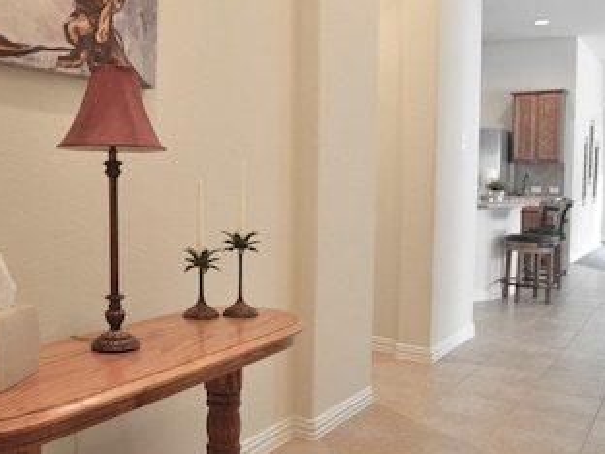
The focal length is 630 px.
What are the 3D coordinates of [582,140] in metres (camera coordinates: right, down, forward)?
(3.78, -1.20, 9.56)

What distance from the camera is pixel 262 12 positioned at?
8.24ft

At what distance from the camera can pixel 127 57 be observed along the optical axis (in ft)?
6.03

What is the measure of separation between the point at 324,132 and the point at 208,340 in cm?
141

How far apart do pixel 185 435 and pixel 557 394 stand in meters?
2.23

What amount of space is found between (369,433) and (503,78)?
709cm

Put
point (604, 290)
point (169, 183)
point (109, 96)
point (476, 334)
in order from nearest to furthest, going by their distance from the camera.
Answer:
1. point (109, 96)
2. point (169, 183)
3. point (476, 334)
4. point (604, 290)

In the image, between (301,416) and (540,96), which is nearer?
(301,416)

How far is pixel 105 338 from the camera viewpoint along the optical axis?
147cm

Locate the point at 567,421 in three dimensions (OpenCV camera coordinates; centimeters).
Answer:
(121, 91, 323)

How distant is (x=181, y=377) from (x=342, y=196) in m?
1.72

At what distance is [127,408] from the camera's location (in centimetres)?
123

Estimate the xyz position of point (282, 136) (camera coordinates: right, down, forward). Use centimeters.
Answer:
(-10, -38, 269)

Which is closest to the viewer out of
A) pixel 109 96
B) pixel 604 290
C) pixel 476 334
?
pixel 109 96

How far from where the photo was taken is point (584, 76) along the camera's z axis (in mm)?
9459

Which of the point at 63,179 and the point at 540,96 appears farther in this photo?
the point at 540,96

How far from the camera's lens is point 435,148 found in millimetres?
3976

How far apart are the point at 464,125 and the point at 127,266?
3107 millimetres

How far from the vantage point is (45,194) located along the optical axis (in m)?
1.66

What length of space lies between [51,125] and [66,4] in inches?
12.9

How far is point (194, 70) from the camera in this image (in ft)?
7.14

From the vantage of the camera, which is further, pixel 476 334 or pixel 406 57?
pixel 476 334

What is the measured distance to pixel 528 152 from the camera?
8.57 m
